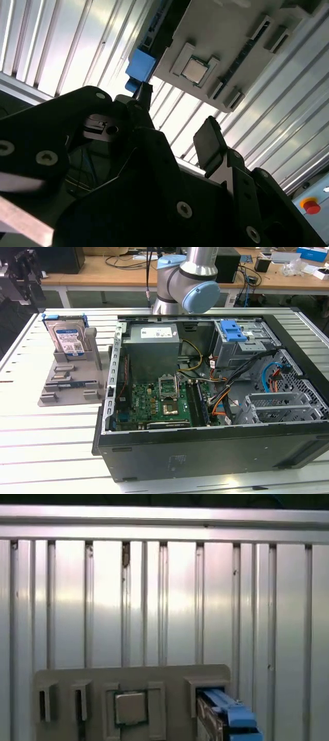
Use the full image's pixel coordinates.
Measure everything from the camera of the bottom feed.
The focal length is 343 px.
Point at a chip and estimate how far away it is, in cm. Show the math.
Pixel: (132, 708)
Opposite edges: (130, 692), (131, 725)
Size in pixels = sqrt((131 - 130)**2 + (725 - 692)**2) = 33 px
True size ~ 3.4 cm
Distance = focal length * true size / size in pixels = 343 * 3.4 / 33 = 35.3 cm
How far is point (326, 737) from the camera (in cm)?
37.6
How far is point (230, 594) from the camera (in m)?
0.371
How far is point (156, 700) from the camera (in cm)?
35.4
